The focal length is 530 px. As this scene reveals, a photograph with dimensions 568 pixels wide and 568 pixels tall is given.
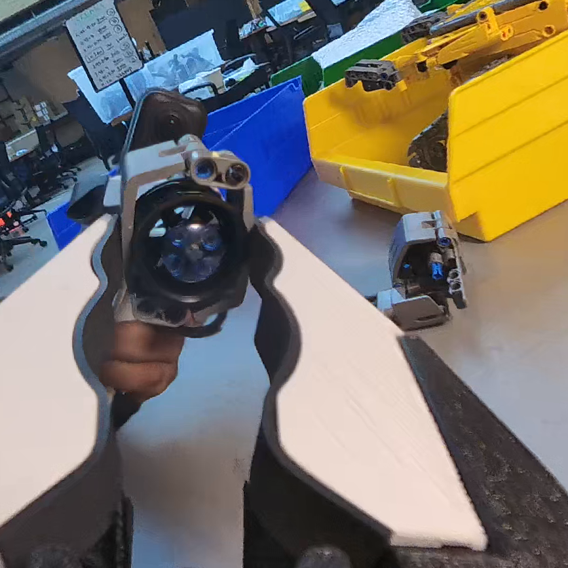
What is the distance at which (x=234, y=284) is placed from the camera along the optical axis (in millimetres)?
139

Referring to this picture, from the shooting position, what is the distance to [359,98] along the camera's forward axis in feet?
1.64

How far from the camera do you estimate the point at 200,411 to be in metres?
0.31

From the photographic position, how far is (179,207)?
13.0 cm

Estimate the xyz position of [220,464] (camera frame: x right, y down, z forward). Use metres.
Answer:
(-0.034, 0.091, 0.268)

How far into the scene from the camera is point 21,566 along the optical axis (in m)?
0.06

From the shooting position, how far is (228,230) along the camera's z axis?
13.3 centimetres

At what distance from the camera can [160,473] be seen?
0.908ft

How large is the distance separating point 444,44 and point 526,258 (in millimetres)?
175

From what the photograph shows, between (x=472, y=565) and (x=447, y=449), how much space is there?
0.02 m

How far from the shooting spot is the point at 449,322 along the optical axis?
30.4 cm

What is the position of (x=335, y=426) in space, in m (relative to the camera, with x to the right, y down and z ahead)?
(0.007, 0.020, 0.079)

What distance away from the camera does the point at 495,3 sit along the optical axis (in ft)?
1.25

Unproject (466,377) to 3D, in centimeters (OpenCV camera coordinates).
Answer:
(8.1, 4.3, 26.3)
